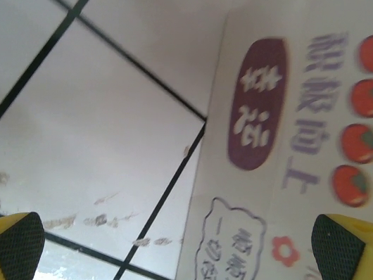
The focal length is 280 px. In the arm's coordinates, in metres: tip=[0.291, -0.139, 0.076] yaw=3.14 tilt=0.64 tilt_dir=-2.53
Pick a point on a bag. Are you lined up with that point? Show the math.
Bag: pixel (302, 131)
Spot straight below the gripper: (112, 176)
Error right in the picture ~ 0.065 m
Error up in the picture ~ 0.028 m
Picture right, in the arm's axes = (cos(yaw), sin(yaw)) = (cos(3.14), sin(3.14)) = (-1.000, 0.002)
Picture up, in the arm's axes = (-sin(yaw), cos(yaw)) = (-0.002, -1.000)
Move = error right * picture right + error up * picture up = 0.065 * (-1.000, 0.002) + 0.028 * (-0.002, -1.000) = (-0.065, -0.028) m
Target = tip + move = (0.291, -0.139) + (-0.065, -0.028) = (0.226, -0.167) m
Distance to move = sqrt((-0.065)**2 + (-0.028)**2) = 0.071 m
Lined up (within 0.02 m)? 0.071 >= 0.02, so no
